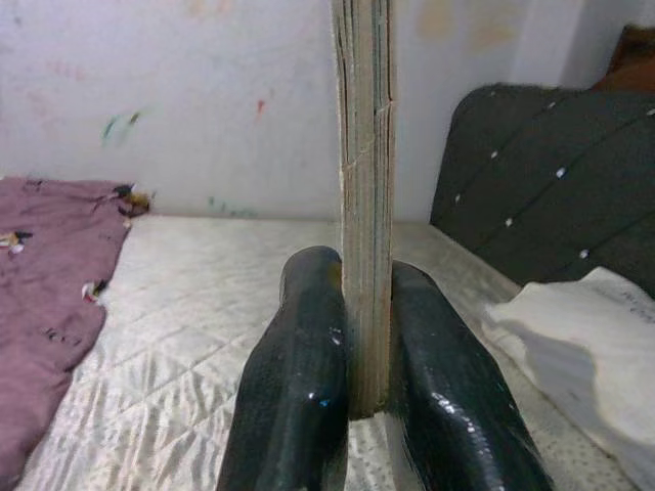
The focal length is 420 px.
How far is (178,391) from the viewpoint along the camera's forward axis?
67.6cm

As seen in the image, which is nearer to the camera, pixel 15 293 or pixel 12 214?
pixel 15 293

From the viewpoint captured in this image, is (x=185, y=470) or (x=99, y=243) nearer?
(x=185, y=470)

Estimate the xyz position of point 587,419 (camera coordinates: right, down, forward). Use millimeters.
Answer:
(431, 293, 703)

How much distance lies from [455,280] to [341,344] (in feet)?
4.020

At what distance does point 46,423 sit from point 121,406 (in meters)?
0.093

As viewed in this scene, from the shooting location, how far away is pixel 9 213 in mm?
1119

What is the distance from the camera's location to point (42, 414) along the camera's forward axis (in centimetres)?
58.1

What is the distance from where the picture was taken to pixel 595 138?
3.362 feet

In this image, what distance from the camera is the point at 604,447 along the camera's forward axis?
0.678m

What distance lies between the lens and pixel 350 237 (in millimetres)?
69

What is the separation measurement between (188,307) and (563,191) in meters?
0.984

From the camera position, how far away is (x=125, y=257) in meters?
1.075

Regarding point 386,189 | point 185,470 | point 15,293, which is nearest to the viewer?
point 386,189

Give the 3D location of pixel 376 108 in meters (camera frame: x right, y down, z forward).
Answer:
(0.007, -0.021, 0.065)

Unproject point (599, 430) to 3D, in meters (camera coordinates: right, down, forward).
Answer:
(0.437, 0.301, 0.683)

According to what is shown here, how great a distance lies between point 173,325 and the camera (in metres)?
0.834

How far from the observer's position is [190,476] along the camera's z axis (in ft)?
1.775

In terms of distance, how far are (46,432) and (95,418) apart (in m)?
0.059

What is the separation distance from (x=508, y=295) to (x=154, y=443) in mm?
971

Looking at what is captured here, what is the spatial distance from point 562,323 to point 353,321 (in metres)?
0.869

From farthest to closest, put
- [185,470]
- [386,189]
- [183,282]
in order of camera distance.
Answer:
1. [183,282]
2. [185,470]
3. [386,189]
